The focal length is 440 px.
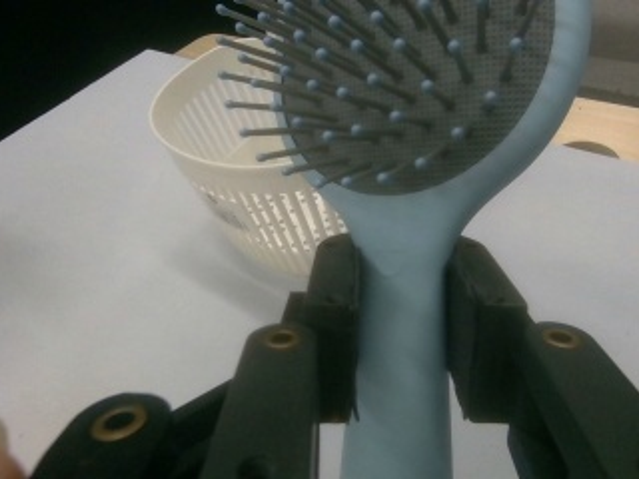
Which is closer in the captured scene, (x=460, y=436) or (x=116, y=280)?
(x=460, y=436)

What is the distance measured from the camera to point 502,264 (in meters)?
0.261

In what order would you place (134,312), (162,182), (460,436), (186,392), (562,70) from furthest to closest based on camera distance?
(162,182)
(134,312)
(186,392)
(460,436)
(562,70)

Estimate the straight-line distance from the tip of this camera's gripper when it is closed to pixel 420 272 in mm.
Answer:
23

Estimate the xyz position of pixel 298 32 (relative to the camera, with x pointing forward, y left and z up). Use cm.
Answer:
(8.5, 0.4, 4.1)

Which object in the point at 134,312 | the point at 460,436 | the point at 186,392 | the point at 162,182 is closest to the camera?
the point at 460,436

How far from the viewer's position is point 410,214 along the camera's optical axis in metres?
0.088

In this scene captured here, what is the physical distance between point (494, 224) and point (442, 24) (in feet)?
0.740

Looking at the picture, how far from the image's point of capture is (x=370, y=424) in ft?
0.285

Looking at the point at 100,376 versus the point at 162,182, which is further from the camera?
the point at 162,182

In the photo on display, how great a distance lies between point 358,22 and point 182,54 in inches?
23.74

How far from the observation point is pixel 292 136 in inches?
3.67

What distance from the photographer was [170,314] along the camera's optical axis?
298 mm

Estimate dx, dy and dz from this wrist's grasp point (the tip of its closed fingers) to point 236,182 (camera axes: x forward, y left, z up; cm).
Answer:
(11.0, 6.0, 3.5)

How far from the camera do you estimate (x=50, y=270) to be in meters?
0.356

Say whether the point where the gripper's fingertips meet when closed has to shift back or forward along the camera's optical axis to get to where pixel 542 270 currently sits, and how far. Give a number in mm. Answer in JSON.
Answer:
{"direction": "forward", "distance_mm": 140}

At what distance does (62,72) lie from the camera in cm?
62.1

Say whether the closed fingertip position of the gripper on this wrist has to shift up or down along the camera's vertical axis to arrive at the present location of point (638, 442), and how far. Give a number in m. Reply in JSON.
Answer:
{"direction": "down", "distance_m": 0.017}

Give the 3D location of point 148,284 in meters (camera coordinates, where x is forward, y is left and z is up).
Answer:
(0.321, 0.121, -0.032)

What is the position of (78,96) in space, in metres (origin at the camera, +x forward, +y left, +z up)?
(0.552, 0.290, 0.173)

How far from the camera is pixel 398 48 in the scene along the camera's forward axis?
0.080 metres

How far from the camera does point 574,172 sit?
0.973 feet

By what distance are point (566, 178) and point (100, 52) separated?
2.112 ft

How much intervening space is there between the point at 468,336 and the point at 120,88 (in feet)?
1.875

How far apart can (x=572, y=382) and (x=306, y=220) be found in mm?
189

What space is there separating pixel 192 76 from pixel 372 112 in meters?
0.246

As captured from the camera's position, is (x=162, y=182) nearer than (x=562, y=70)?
No
